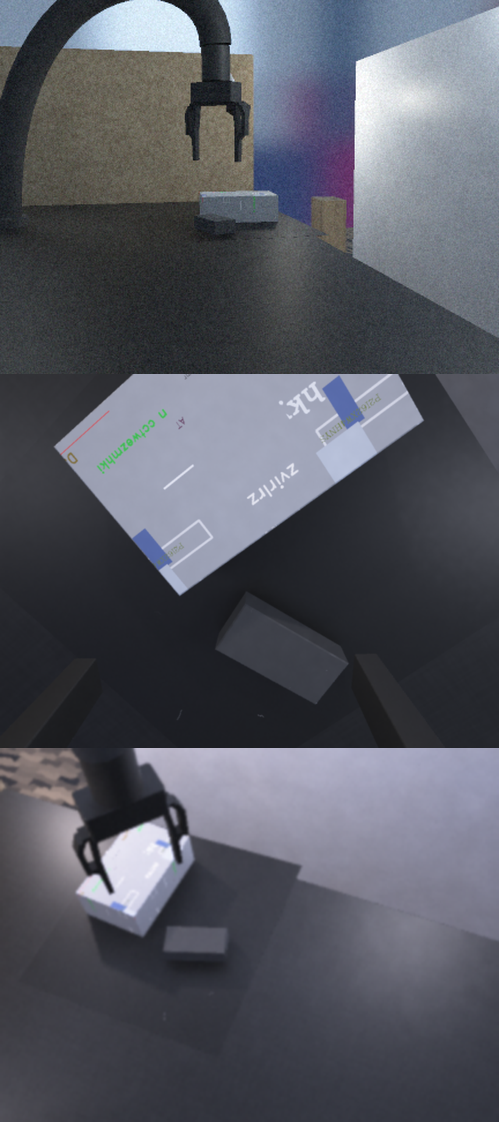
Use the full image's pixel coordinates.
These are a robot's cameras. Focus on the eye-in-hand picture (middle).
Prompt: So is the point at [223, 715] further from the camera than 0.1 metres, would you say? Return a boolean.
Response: true

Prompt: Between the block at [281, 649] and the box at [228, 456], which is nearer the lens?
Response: the box

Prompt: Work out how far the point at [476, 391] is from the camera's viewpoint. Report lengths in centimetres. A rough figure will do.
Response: 62 centimetres

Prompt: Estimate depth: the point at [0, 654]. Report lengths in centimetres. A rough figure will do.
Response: 27 centimetres

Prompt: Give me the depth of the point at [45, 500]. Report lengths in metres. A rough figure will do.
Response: 0.23 metres

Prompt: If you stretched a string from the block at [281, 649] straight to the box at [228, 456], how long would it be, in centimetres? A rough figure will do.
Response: 14 centimetres

